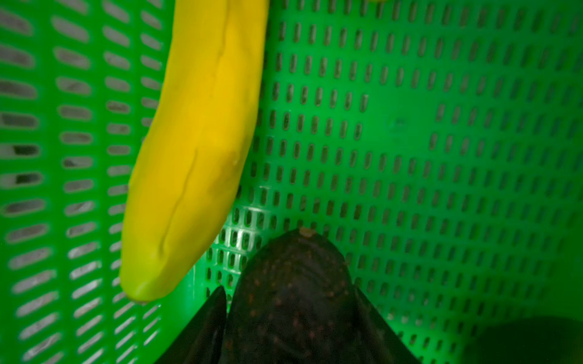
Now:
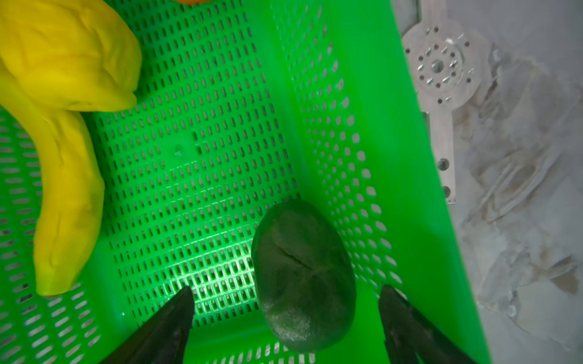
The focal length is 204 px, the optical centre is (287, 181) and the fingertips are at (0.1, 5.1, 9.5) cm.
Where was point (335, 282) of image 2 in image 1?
out of view
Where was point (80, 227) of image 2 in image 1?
[216, 192]
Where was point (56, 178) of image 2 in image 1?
[204, 71]
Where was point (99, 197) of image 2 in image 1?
[248, 142]
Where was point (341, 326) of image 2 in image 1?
out of view
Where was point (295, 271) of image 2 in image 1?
out of view
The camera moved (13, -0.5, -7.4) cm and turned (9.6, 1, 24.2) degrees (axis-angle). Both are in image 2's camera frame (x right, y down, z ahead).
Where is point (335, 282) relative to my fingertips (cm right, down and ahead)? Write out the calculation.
In image 1: out of view, so can't triangulate
Depth by eye ≈ 10.7 cm
Right of the camera ≈ 2.5 cm
Down from the camera ≈ 5.0 cm
From the fingertips = (right, down, depth) - fingertips = (2.5, 5.0, 10.7) - (0.1, 5.1, 9.5) = (2.4, -0.1, 1.2) cm
Would closing now pinch that exact spot? maybe
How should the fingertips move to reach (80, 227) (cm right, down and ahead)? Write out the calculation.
In image 1: (216, 192)
Lens distortion: small
Corrected for the turn = (216, 192) rotated by (-9.6, -1, -24.2) degrees = (228, 257)
Disparity in x = 228 - 80 = 148 px
Pixels from centre = 228 - 287 = -59 px
Depth = (focal length * move right - pixels from centre * move ahead) / disparity = (204 * 13 - (-59) * (-7.4)) / 148 = (2652 - 436.6) / 148 = 2215.4 / 148 = 15.0 cm
Right of the camera ≈ -15.3 cm
Down from the camera ≈ 3.2 cm
From the fingertips = (right, down, depth) - fingertips = (-15.3, 3.2, 15.0) - (0.1, 5.1, 9.5) = (-15.4, -1.9, 5.5) cm
Would closing now pinch that exact spot? no
